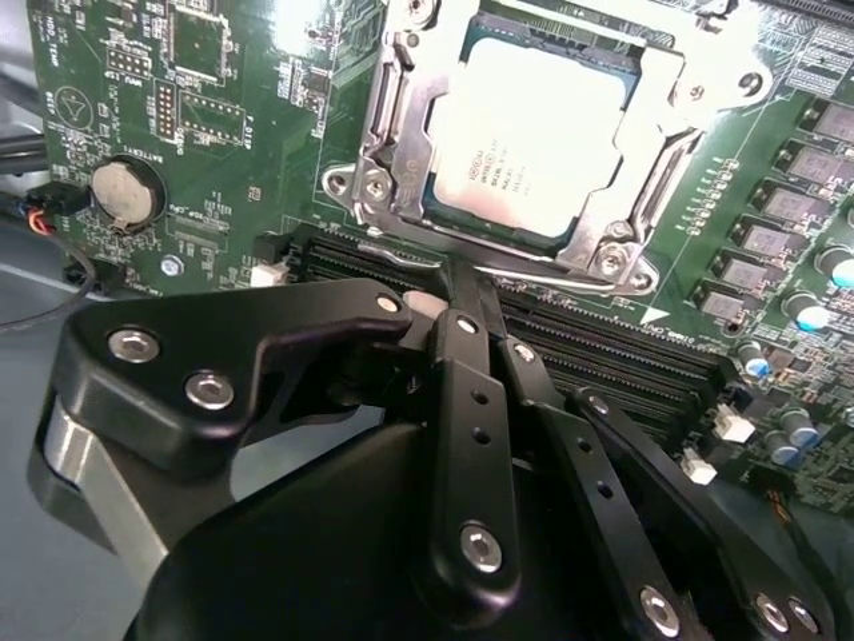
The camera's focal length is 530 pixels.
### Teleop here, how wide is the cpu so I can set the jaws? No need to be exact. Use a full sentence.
The cpu has a width of 5 centimeters.

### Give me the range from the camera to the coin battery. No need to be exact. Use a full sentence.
The camera sees the coin battery at a depth of 17 centimeters.

